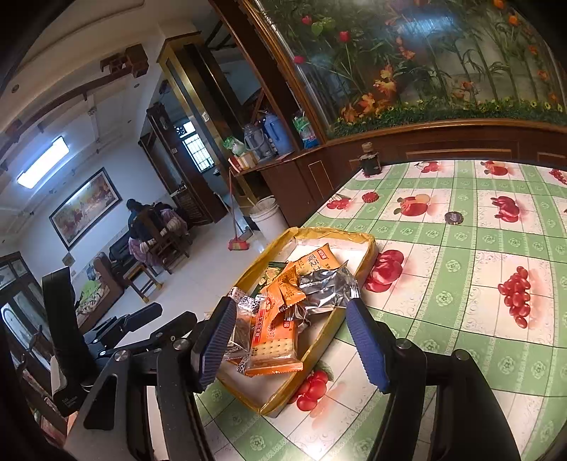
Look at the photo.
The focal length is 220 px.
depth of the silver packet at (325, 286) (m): 0.25
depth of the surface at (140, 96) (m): 2.47
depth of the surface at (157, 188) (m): 4.31
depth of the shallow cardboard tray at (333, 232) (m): 0.38
